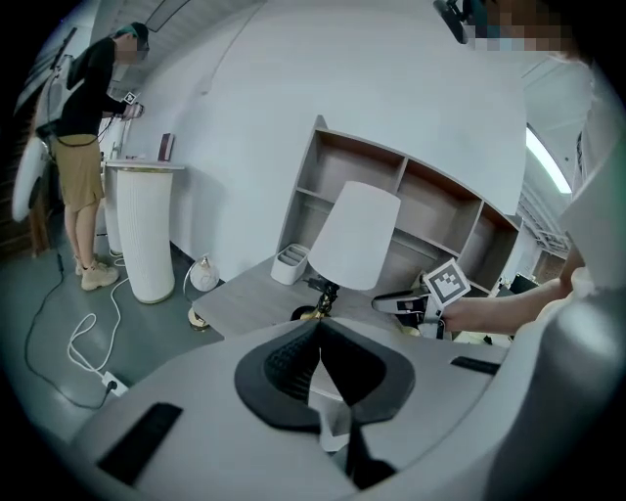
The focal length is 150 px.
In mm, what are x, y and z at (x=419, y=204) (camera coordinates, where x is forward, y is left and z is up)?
(491, -405, 172)

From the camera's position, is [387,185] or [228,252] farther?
[228,252]

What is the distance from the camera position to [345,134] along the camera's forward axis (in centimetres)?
39.7

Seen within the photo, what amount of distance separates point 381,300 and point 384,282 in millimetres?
364

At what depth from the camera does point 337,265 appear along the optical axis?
249 mm

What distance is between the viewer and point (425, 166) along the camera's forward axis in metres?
0.360

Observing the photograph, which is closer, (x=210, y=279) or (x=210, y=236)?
(x=210, y=279)

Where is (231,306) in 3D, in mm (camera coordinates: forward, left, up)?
(362, 230, -159)

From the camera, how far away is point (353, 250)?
242 millimetres

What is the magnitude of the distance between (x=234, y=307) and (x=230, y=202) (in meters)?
0.596

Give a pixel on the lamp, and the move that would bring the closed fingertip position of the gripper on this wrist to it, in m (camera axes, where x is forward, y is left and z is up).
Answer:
[353,235], offset (0.131, -0.057, 0.077)

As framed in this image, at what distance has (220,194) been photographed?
0.724 metres

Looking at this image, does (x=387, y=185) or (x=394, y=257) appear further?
(x=394, y=257)

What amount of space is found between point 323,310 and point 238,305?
0.779ft

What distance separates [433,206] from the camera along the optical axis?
474 mm

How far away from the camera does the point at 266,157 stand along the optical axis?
60.3 cm

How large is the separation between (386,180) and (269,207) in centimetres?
51.9

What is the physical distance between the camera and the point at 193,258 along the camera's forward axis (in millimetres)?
947
